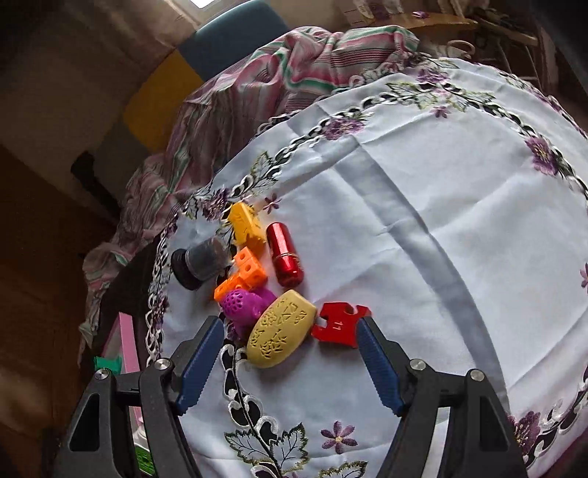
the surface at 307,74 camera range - 13 inches.
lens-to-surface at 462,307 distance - 5 inches.
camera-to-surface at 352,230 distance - 8 inches.
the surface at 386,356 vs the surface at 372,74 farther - The surface at 372,74.
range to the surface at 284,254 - 8 inches.
